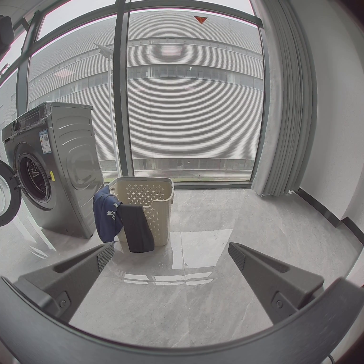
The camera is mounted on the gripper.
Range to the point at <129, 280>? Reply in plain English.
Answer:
Close to 0.468 m.
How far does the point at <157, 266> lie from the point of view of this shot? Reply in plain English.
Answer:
Estimated at 0.566 m.
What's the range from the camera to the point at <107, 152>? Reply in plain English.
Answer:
That's 1.109 m.
